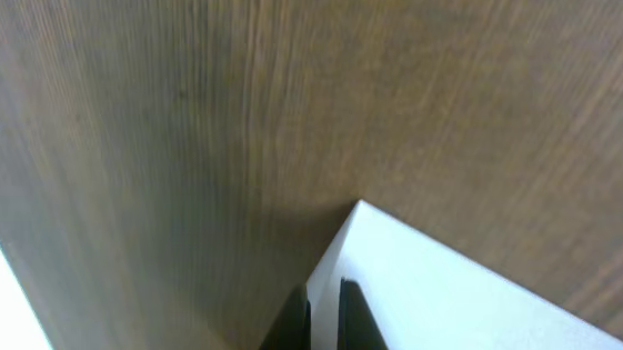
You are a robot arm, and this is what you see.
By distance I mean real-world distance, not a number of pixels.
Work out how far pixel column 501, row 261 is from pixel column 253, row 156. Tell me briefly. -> Approximately 4.6 inches.
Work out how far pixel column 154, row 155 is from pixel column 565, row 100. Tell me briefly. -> Approximately 7.0 inches.
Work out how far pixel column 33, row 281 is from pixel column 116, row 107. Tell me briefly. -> Approximately 10.3 inches.
